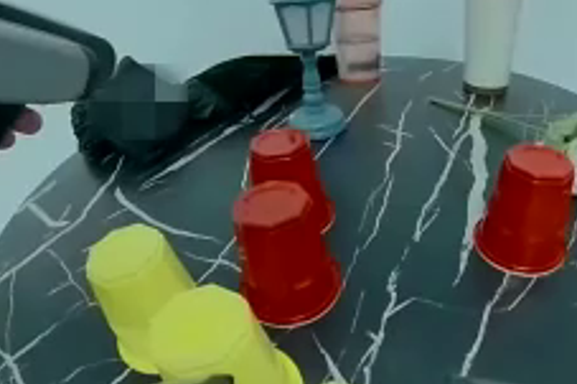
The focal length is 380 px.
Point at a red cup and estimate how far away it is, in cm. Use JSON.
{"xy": [293, 281], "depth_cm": 23.6}
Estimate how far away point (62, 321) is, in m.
0.26
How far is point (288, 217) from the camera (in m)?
0.22
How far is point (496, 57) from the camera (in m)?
0.50
